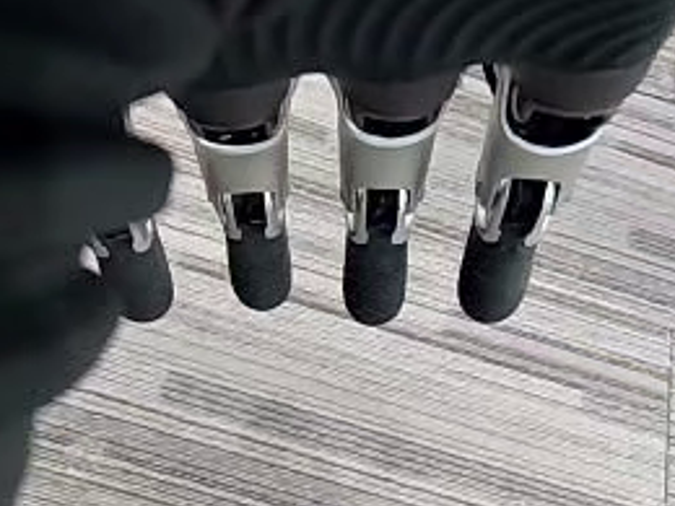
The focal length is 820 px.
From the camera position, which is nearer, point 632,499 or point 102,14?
point 102,14

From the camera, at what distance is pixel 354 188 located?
0.169 meters

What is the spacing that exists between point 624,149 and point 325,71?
2.803 ft

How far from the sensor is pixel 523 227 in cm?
16.6

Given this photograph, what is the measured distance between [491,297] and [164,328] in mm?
507

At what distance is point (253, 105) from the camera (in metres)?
0.130

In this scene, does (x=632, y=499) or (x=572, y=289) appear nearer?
(x=632, y=499)

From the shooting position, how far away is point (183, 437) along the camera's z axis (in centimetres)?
60.4

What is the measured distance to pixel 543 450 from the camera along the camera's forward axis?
0.660 metres

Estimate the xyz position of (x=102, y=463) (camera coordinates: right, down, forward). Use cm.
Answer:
(-17.4, 15.3, 58.0)

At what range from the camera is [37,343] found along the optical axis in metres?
0.060

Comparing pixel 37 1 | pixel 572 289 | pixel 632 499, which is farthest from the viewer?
pixel 572 289

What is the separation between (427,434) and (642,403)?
204 mm

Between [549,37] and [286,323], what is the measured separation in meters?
0.602

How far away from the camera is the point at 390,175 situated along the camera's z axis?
0.160 metres

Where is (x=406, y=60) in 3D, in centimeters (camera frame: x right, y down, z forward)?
(0.7, -2.0, 9.6)

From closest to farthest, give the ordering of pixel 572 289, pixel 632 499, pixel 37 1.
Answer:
pixel 37 1, pixel 632 499, pixel 572 289

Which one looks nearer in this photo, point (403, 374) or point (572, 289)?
point (403, 374)

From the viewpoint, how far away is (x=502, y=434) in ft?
2.168

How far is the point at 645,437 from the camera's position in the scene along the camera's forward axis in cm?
68.8

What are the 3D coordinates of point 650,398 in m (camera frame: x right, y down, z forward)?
(0.274, 0.127, 0.712)

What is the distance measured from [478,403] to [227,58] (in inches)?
24.09

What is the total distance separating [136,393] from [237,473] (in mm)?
102
